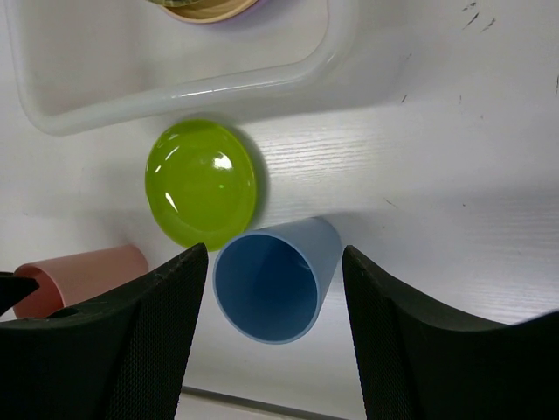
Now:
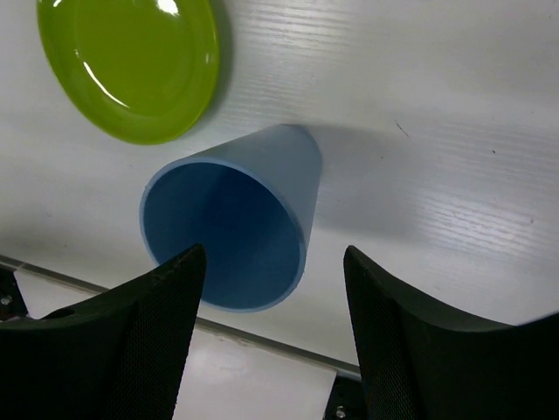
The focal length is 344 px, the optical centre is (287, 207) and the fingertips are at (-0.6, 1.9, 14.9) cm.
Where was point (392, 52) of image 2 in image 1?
[369, 155]
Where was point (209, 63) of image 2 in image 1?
[250, 185]
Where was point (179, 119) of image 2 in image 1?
[234, 228]
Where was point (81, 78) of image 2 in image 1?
[169, 214]
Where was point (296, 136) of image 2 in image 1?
[317, 223]
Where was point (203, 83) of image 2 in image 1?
[248, 200]
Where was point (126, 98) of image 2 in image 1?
[197, 222]
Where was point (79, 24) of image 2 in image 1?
[169, 180]
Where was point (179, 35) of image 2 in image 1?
[230, 177]
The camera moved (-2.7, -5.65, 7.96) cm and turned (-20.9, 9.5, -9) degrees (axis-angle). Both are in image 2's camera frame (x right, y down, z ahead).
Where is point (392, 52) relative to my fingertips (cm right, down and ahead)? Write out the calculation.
In image 1: (369, 155)
Lens distortion: small
Without the rotation = (369, 155) rotated by (20.9, -9.5, 9) degrees = (335, 28)
Parallax in x = 335 - 392 = -57 px
Pixels from centre = 335 - 287 = 48 px
Depth = (focal length * move right - pixels from centre * move ahead) / parallax = (344 * (-2.7) - 48 * 7.96) / (-57) = (-928.8 - 382.08) / (-57) = -1310.88 / (-57) = 23.0 cm
Right of the camera ≈ 7.1 cm
Down from the camera ≈ -10.5 cm
Offset = (right, down, depth) - fingertips = (7.1, -10.5, 23.0) - (-0.6, 1.9, 14.9) = (7.7, -12.4, 8.1) cm
Between the fingers? no
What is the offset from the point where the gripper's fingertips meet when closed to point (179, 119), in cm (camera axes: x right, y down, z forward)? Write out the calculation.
In image 1: (234, 228)
Lens distortion: small
Without the rotation = (234, 228) rotated by (20.9, -9.5, 9) degrees = (176, 83)
Parallax in y = 83 - 119 = -36 px
Pixels from centre = 83 - 207 = -124 px
Depth = (focal length * move down - pixels from centre * move ahead) / parallax = (344 * (-5.65) - (-124) * 7.96) / (-36) = (-1943.6 - (-987.04)) / (-36) = -956.56 / (-36) = 26.6 cm
Right of the camera = (x - centre x) * depth / focal length = (179 - 287) * 26.6 / 344 = -8.4 cm
Down from the camera = (y - centre y) * depth / focal length = (119 - 207) * 26.6 / 344 = -6.8 cm
Offset = (right, down, depth) - fingertips = (-8.4, -6.8, 26.6) - (-0.6, 1.9, 14.9) = (-7.8, -8.7, 11.7) cm
Between the fingers? no
